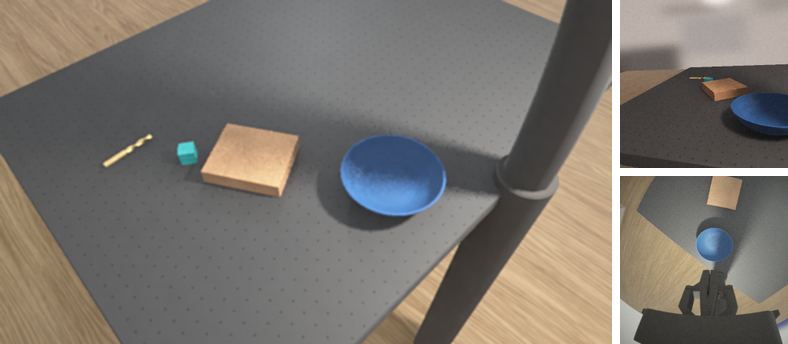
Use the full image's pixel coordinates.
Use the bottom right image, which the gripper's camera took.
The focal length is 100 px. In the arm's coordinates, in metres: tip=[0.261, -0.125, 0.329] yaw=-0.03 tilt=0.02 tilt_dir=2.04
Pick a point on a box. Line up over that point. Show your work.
Box: at (724, 191)
Where the gripper would land: (715, 225)
Gap right in the image ≈ 0.039 m
Gap up in the image ≈ 0.134 m
Image right, in the arm's axes = (cos(yaw), sin(yaw)) = (cos(-0.03), sin(-0.03)) = (1.000, -0.030)
Image up, in the arm's axes = (-sin(yaw), cos(yaw)) = (0.030, 1.000)
Move = gap right · image right + gap up · image up = 0.039 · (1.000, -0.030) + 0.134 · (0.030, 1.000) = (0.043, 0.133) m
New position = tip + move = (0.261, -0.125) + (0.043, 0.133) = (0.304, 0.008) m
Distance to move = √(0.043² + 0.133²) = 0.140 m
Lined up before the move (within 0.02 m)? 0.140 ≥ 0.02, so no
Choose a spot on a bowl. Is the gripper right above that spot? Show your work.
Bowl: at (714, 244)
Where the gripper would land: (715, 225)
Gap right in the image ≈ -0.007 m
Gap up in the image ≈ -0.088 m
Image right, in the arm's axes = (cos(yaw), sin(yaw)) = (cos(-0.03), sin(-0.03)) = (1.000, -0.030)
Image up, in the arm's axes = (-sin(yaw), cos(yaw)) = (0.030, 1.000)
Move = gap right · image right + gap up · image up = -0.007 · (1.000, -0.030) + (-0.088) · (0.030, 1.000) = (-0.010, -0.088) m
New position = tip + move = (0.261, -0.125) + (-0.010, -0.088) = (0.251, -0.213) m
Distance to move = √((-0.010)² + (-0.088)²) = 0.089 m
Lined up (within 0.02 m)? 0.089 ≥ 0.02, so no
